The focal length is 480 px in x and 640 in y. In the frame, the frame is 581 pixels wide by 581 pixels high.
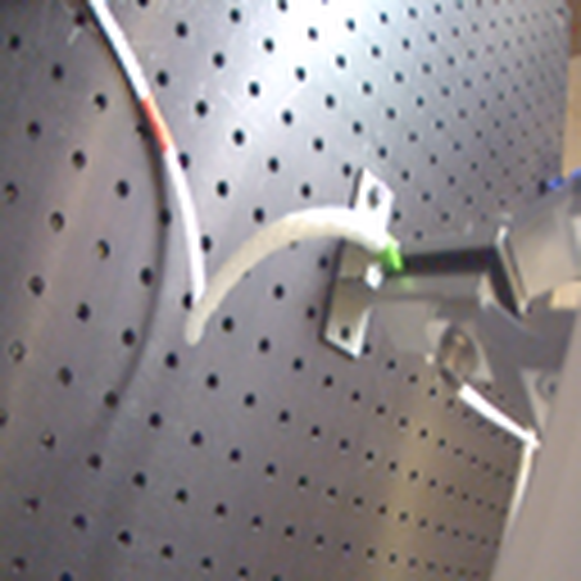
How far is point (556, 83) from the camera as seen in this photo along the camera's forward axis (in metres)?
0.486

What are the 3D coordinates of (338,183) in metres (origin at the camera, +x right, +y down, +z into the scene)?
(0.027, -0.052, 0.297)

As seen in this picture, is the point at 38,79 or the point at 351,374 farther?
the point at 351,374

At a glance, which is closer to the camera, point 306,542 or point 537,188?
point 306,542

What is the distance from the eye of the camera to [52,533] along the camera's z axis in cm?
20.0

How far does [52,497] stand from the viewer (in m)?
0.201

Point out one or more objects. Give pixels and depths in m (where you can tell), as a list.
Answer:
- grey clip (360, 288): 0.287 m
- green band (392, 251)

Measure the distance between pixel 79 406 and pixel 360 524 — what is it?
0.194m

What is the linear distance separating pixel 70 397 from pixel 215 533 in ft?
0.322

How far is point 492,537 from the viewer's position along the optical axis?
0.406m

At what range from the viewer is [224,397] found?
0.831 ft

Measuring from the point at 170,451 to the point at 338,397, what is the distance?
0.111m

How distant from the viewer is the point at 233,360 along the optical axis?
0.841 ft

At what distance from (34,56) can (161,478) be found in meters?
0.170

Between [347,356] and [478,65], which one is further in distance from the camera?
[478,65]

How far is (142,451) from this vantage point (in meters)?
0.227

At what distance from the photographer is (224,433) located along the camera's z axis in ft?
0.831

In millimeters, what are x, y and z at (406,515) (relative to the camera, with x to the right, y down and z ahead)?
(83, 125, 337)
